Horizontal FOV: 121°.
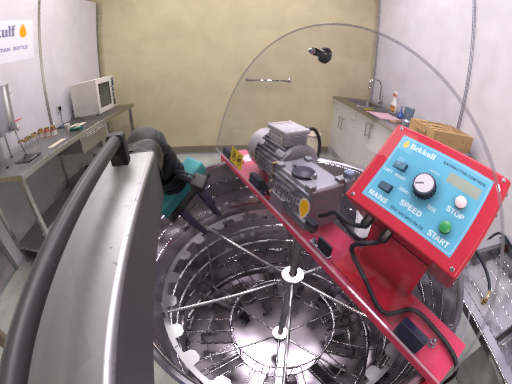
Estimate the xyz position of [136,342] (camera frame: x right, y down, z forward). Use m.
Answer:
(-0.079, 0.099, 0.124)

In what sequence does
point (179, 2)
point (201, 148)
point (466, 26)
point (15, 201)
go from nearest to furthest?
point (466, 26), point (15, 201), point (179, 2), point (201, 148)

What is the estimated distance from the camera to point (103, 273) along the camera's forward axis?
0.13 metres

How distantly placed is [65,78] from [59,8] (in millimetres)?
897

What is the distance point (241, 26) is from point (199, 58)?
708 millimetres

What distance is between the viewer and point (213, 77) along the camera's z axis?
3.00m

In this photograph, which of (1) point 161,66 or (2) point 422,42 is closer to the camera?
(2) point 422,42

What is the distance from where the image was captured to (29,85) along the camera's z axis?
4.796 feet

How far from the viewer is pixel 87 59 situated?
7.749ft

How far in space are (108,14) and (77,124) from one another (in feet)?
6.10

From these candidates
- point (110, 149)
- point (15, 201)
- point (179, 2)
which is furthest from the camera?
point (179, 2)

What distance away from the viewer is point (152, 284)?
0.647 feet

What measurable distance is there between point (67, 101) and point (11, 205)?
142.2cm

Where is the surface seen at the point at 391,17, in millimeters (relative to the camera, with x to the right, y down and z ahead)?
(1764, -2271, 2220)

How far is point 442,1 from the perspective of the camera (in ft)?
4.30

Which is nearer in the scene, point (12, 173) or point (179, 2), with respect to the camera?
point (12, 173)

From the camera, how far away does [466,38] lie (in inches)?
47.68

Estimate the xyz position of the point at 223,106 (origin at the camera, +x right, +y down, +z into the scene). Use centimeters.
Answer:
(-45.6, -119.9, 322.9)

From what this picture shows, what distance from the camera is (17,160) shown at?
1.25 meters

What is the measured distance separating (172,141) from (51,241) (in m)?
3.63

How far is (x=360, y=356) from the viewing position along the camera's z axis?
0.75 meters

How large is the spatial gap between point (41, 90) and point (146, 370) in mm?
2899
